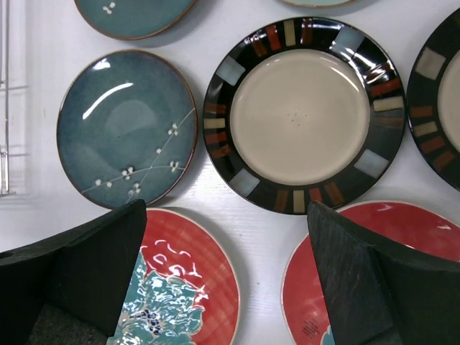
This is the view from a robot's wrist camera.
<question>Were the dark teal plate at (x=122, y=19) exchanged with an item placed at the very middle of the picture, in which direction, right or left, would the item be carried?</question>
<answer>Left.</answer>
<question>Using clock directions with 12 straight ahead, is the dark teal plate at (x=122, y=19) nearer 3 o'clock or 9 o'clock for someone behind the camera facing the same way?</question>
<answer>9 o'clock.</answer>
